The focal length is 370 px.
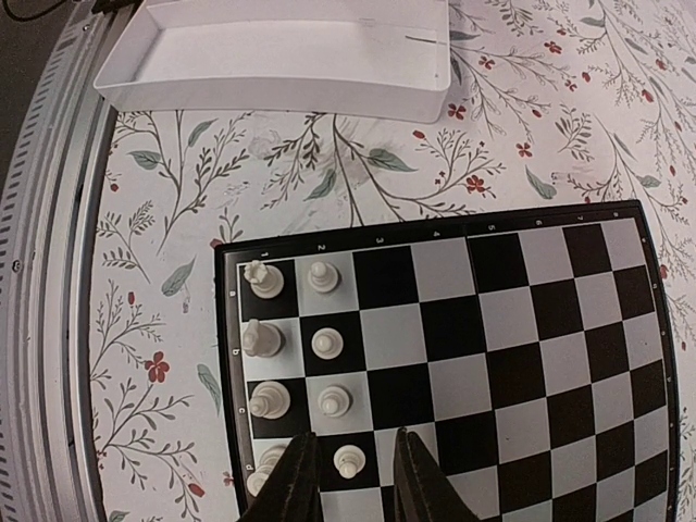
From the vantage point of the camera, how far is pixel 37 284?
0.711ft

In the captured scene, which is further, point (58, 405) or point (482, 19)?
point (482, 19)

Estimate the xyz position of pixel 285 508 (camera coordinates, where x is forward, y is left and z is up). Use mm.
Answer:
(60, 13, -48)

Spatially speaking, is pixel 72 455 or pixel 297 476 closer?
pixel 297 476

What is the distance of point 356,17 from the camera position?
0.258 meters

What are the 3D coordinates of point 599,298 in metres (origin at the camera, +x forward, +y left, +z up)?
(0.187, -0.149, -0.024)

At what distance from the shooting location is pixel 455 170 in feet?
0.748

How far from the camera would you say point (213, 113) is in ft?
0.807

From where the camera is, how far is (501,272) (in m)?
0.193

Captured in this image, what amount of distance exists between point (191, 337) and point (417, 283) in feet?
0.443

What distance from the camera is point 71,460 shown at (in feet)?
0.603

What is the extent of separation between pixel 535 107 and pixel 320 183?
173 millimetres

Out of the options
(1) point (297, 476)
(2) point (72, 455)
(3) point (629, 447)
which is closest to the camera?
(1) point (297, 476)

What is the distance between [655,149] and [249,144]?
32.7 cm

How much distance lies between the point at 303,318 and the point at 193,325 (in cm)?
7.3

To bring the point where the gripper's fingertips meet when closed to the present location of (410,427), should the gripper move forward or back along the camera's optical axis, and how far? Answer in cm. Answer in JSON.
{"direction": "forward", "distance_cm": 8.0}

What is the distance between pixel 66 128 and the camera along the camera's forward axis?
0.828 feet

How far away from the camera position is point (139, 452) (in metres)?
0.187

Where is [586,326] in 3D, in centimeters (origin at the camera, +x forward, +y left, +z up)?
(18.3, -13.8, -4.0)

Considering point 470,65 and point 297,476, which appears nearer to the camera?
point 297,476

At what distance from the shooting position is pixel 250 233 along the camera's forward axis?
0.221 metres

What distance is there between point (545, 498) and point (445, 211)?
0.600 feet

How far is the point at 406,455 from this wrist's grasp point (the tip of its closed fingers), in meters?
0.018

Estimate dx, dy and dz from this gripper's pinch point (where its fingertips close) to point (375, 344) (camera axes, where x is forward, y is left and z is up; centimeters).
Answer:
(9.2, -1.2, 0.9)

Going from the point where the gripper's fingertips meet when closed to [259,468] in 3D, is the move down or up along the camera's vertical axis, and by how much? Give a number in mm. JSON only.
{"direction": "down", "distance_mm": 56}

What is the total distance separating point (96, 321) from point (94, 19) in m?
0.354

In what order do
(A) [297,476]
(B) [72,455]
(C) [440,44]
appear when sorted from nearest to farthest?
(A) [297,476] → (B) [72,455] → (C) [440,44]
